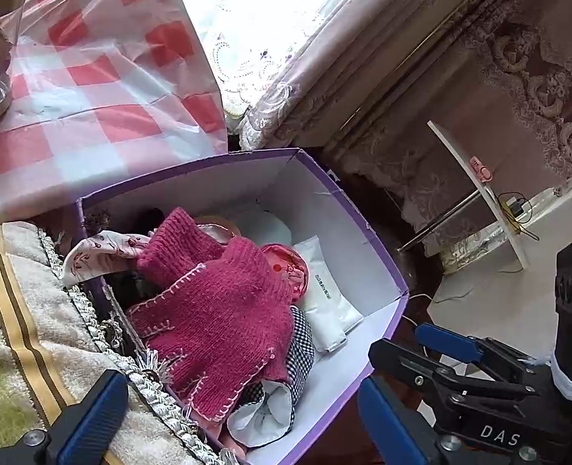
Is the spot at (241, 116) located more distant from the camera compared to the spot at (432, 249)? Answer: No.
the camera and the spot at (27, 155) more than 0.36 m apart? Answer: No.
Compute the depth of the spot at (364, 190) in camera coordinates. In meters, please. Answer: 1.83
